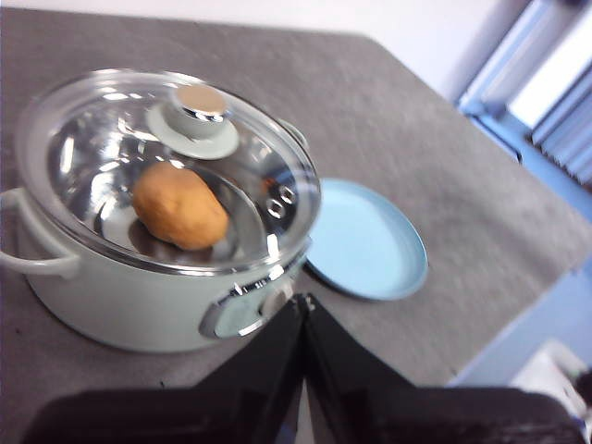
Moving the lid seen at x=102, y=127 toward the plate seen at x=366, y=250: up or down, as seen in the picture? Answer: down
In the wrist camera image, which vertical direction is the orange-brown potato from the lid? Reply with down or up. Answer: down
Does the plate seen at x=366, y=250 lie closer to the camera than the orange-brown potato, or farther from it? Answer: farther
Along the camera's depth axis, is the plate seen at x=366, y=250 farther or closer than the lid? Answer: farther
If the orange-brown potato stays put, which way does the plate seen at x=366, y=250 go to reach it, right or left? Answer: left
